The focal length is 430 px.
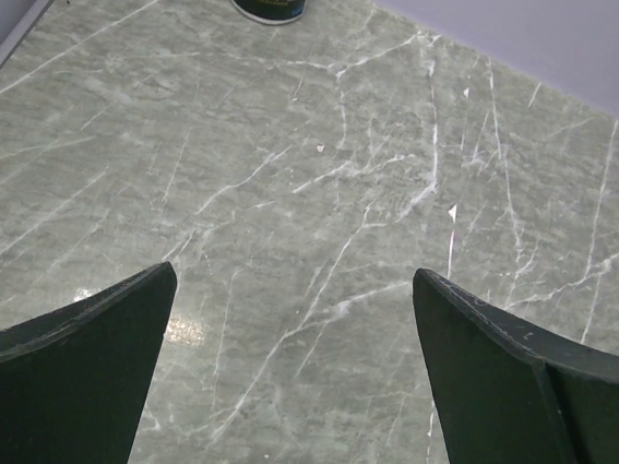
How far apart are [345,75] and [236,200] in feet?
0.750

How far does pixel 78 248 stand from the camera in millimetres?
373

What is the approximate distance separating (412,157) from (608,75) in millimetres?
367

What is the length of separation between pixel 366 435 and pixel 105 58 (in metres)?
0.459

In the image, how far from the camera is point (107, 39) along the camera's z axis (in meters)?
0.454

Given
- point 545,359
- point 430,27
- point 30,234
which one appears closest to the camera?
point 545,359

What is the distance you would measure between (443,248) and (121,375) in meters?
0.427

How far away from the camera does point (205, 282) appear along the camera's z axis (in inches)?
15.57

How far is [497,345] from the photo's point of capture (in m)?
0.082

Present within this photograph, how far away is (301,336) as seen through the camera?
0.404 meters

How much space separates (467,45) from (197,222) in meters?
0.487

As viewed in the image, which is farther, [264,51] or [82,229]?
[264,51]

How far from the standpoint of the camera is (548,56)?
2.045 feet

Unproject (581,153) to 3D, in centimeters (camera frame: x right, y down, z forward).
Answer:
(39.9, -11.5, 62.0)

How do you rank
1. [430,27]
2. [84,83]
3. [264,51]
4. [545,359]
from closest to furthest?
[545,359] → [84,83] → [264,51] → [430,27]

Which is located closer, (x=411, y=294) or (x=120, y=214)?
(x=120, y=214)

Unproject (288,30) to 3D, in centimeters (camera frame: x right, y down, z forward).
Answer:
(-2.6, -25.6, 53.5)

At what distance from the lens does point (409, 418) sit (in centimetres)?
40.7

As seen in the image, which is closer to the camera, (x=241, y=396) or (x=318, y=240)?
(x=241, y=396)

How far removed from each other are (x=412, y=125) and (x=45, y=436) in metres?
0.523

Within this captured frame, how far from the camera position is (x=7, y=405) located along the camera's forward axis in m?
0.071

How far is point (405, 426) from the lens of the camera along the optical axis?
40.4cm

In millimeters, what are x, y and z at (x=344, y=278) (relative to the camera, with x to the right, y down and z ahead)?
(36, 48, 438)
